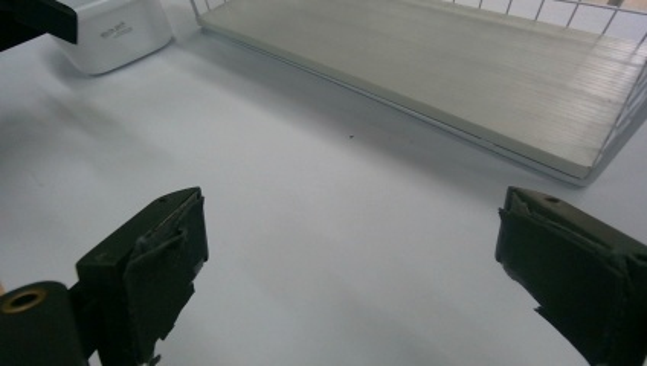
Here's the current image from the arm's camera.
* **the counter at 167,112 distance from lens (centimeters):** 28.7
* **the point at 582,22 distance from lens (centimeters):** 29.3
* **the point at 609,57 distance from lens (centimeters):** 24.2
* **the point at 521,287 distance from lens (centimeters):** 16.2
* **the point at 634,220 distance from lens (centimeters):** 17.8
* **the point at 605,290 distance from lens (centimeters):** 6.2
* **camera depth of the point at 322,319 (centimeters):** 16.3
* **measured distance the counter at 167,112 to the point at 582,22 (centimeters):** 37.5
